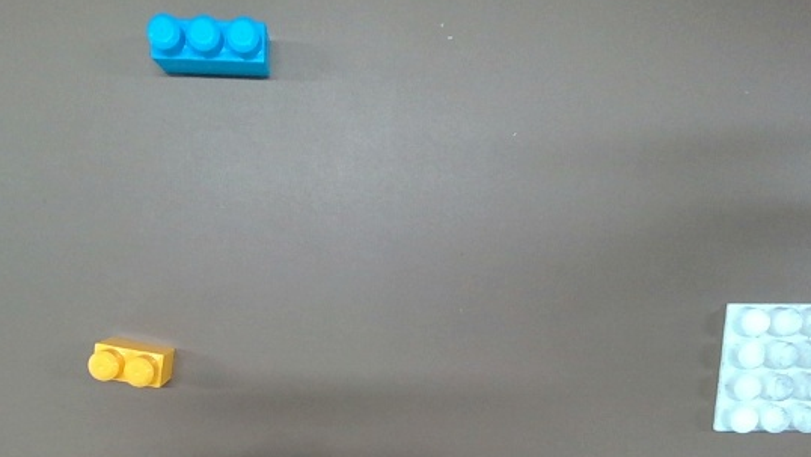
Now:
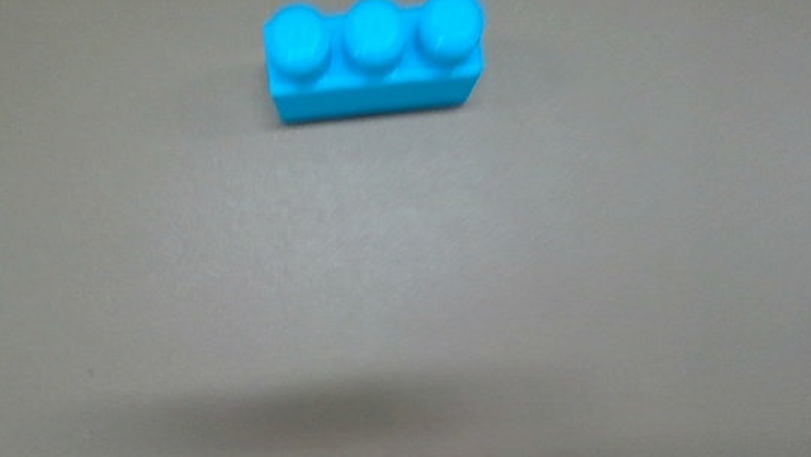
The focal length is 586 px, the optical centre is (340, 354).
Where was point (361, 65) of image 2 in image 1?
[197, 49]
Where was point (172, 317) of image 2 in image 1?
[94, 176]
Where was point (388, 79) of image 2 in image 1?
[216, 58]
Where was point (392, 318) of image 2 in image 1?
[216, 193]
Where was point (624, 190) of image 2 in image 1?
[353, 138]
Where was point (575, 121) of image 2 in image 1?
[329, 94]
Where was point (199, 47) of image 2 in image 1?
[122, 22]
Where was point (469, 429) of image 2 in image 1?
[253, 261]
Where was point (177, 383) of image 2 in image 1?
[93, 214]
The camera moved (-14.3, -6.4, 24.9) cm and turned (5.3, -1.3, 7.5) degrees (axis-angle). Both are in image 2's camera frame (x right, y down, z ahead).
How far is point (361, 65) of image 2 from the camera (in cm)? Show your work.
Match in image 1: (197, 49)
Lens distortion: small
Corrected for the turn = (197, 49) rotated by (-5.3, 1.3, -7.5) degrees = (183, 135)
Parallax in x = 183 - 361 = -178 px
Pixels from centre = 183 - 340 = -157 px
Depth = (focal length * move right - pixels from centre * move ahead) / parallax = (586 * (-14.3) - (-157) * 24.9) / (-178) = (-8379.8 - (-3909.3)) / (-178) = -4470.5 / (-178) = 25.1 cm
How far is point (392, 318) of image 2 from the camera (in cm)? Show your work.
Match in image 1: (216, 193)
Lens distortion: small
Corrected for the turn = (216, 193) rotated by (-5.3, 1.3, -7.5) degrees = (216, 267)
Parallax in x = 216 - 392 = -176 px
Pixels from centre = 216 - 340 = -124 px
Depth = (focal length * move right - pixels from centre * move ahead) / parallax = (586 * (-14.3) - (-124) * 24.9) / (-176) = (-8379.8 - (-3087.6)) / (-176) = -5292.2 / (-176) = 30.1 cm
